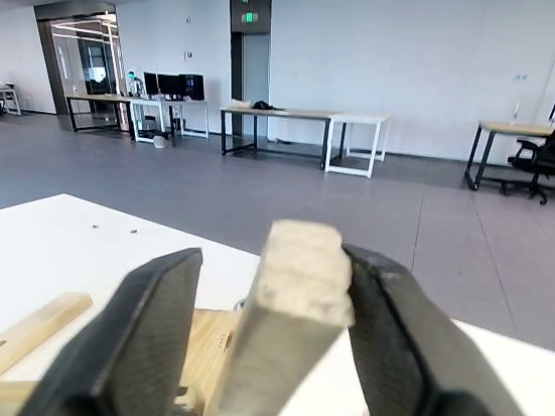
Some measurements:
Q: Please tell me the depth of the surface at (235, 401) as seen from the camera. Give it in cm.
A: 9.5 centimeters
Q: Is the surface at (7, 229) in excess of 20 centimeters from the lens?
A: yes
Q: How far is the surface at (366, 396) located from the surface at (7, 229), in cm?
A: 69.3 centimeters
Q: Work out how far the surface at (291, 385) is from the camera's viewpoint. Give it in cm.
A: 8.7 centimeters
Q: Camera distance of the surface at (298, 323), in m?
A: 0.072 meters
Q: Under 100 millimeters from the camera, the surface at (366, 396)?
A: yes
